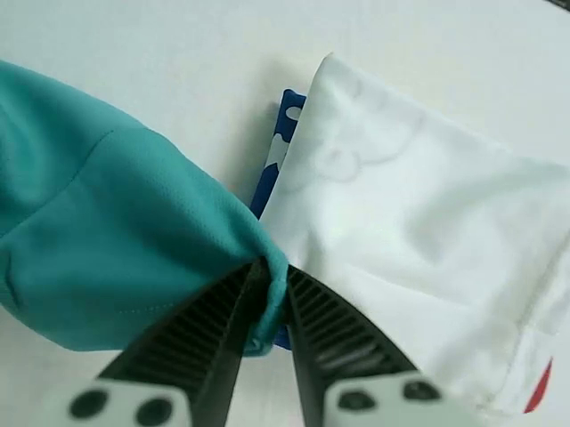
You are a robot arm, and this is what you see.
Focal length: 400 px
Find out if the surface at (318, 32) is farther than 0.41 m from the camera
no
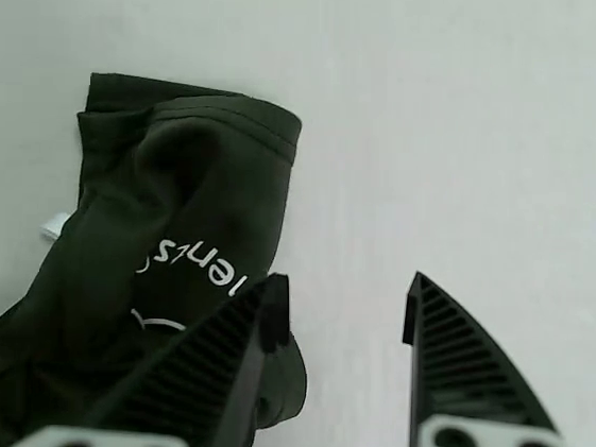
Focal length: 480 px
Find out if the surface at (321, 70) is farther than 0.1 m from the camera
yes
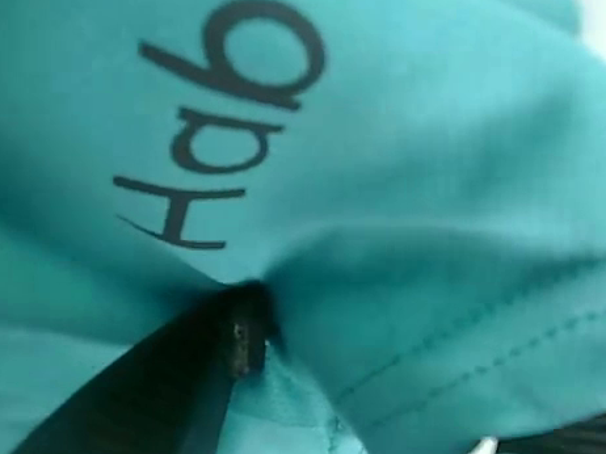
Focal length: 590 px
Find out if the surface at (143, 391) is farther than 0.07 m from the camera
yes
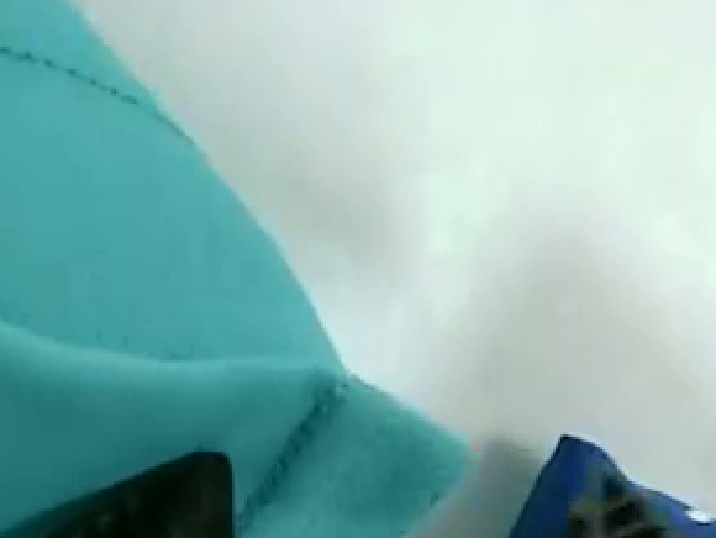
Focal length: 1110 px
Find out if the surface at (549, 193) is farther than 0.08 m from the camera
yes
